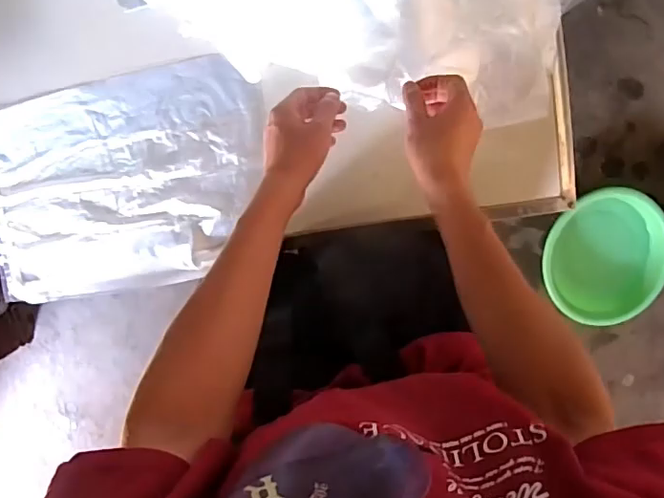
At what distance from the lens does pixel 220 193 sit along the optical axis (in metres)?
0.74

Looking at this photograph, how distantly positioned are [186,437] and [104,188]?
470 mm

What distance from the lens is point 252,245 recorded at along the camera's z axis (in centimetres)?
46.0

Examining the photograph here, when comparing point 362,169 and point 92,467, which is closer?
point 92,467

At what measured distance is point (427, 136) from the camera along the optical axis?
0.51 m

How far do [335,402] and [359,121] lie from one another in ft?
1.33

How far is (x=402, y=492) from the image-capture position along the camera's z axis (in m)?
0.28

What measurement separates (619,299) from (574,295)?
125mm

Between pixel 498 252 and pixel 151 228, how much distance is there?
1.572 feet

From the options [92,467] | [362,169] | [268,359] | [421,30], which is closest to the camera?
[92,467]

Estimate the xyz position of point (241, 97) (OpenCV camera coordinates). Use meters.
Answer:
(-0.114, -0.188, 0.707)

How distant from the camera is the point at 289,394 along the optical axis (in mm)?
463

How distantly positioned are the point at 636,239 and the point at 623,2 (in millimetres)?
591

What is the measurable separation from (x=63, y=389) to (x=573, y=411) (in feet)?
4.79

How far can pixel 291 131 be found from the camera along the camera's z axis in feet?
1.74

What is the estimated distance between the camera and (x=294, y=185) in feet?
1.68

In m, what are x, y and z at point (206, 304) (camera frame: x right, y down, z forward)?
(-0.094, 0.040, 0.429)

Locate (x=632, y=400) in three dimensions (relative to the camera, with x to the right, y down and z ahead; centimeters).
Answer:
(84.0, 42.5, 145.3)

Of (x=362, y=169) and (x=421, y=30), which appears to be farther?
(x=362, y=169)

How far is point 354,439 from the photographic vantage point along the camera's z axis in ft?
1.06

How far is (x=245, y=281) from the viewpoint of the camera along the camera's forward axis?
0.45 m

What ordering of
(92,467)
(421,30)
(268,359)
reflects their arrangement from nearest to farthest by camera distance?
1. (92,467)
2. (268,359)
3. (421,30)
